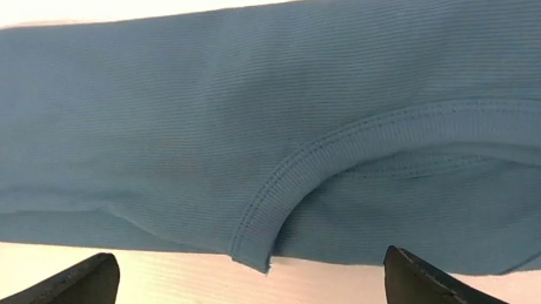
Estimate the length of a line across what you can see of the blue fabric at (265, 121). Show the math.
Real size ≈ 12.4 cm
Opposite edges: (252, 7), (282, 255)
Size in pixels = sqrt((282 - 252)^2 + (255 - 7)^2) = 250 px
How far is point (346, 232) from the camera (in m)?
0.233
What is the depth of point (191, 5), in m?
0.223
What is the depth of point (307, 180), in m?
0.225
